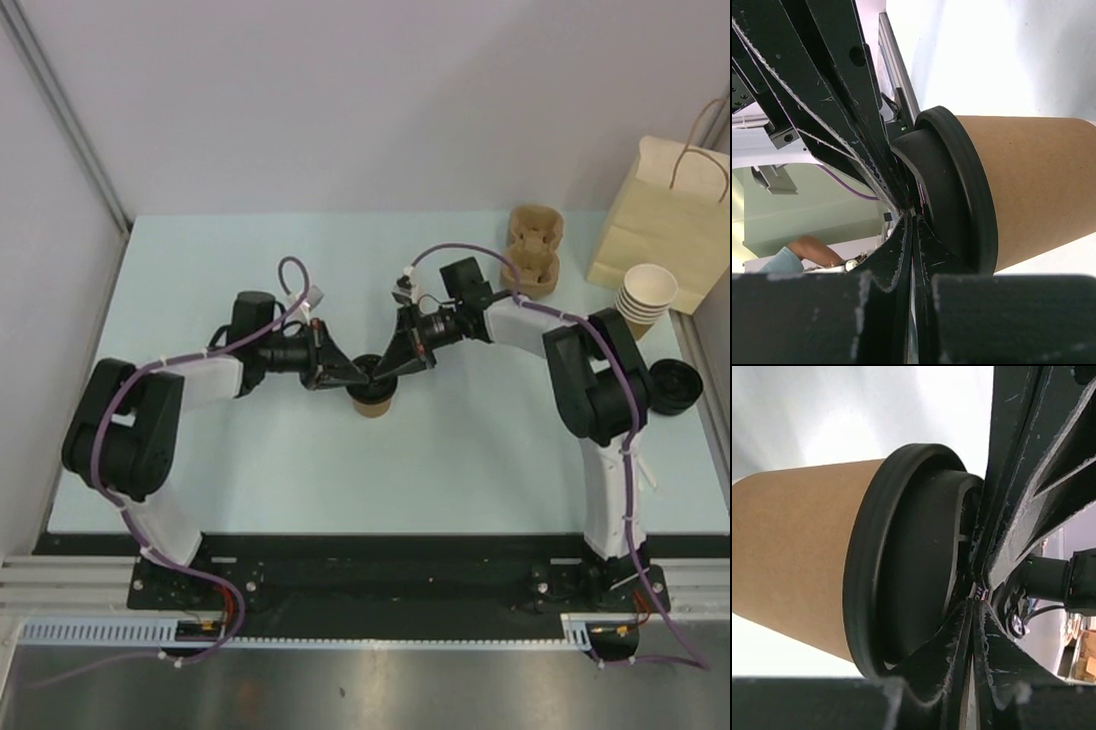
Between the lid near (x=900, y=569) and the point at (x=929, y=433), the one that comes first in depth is the lid near (x=900, y=569).
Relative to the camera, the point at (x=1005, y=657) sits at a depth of 0.09 m.
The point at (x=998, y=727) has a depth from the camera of 0.04 m.
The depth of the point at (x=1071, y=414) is 0.13 m.
